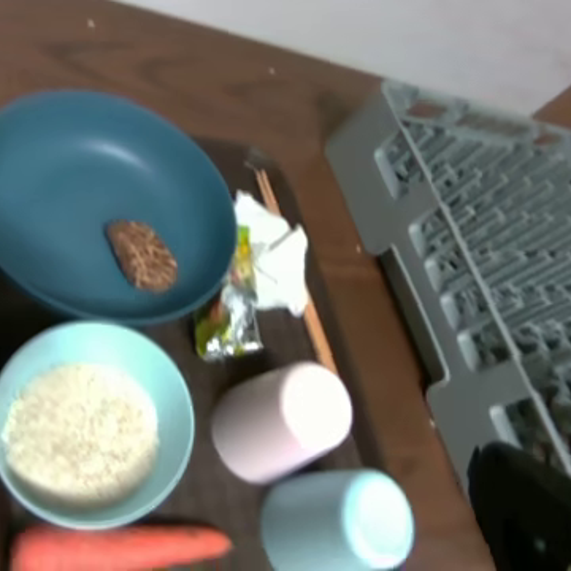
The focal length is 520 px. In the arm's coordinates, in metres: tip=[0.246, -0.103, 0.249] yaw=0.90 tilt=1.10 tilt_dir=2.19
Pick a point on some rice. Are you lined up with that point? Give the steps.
Rice: pixel (81, 419)
Spot straight below the gripper: (14, 565)
Error right in the image ≈ 0.022 m
Error up in the image ≈ 0.082 m
Image right, in the arm's axes = (cos(yaw), sin(yaw)) = (cos(0.90), sin(0.90)) = (0.622, 0.783)
Image up, in the arm's axes = (-sin(yaw), cos(yaw)) = (-0.783, 0.622)
Move = error right · image right + error up · image up = 0.022 · (0.622, 0.783) + 0.082 · (-0.783, 0.622) = (-0.051, 0.068) m
Goal = tip + move = (0.246, -0.103) + (-0.051, 0.068) = (0.195, -0.035) m
Distance to move = √((-0.051)² + 0.068²) = 0.085 m
Lined up (within 0.02 m)? 0.085 ≥ 0.02, so no
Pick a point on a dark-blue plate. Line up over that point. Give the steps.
Dark-blue plate: pixel (78, 164)
Spot straight below the gripper: (14, 565)
Error right in the image ≈ -0.016 m (measured parallel to the ground, though from here the point appears right of the landing spot)
Error up in the image ≈ 0.290 m
Image right, in the arm's axes = (cos(yaw), sin(yaw)) = (cos(0.90), sin(0.90)) = (0.622, 0.783)
Image up, in the arm's axes = (-sin(yaw), cos(yaw)) = (-0.783, 0.622)
Move = error right · image right + error up · image up = -0.016 · (0.622, 0.783) + 0.290 · (-0.783, 0.622) = (-0.237, 0.168) m
Goal = tip + move = (0.246, -0.103) + (-0.237, 0.168) = (0.009, 0.065) m
Distance to move = √((-0.237)² + 0.168²) = 0.291 m
Lined up before the move (within 0.02 m)? 0.291 ≥ 0.02, so no
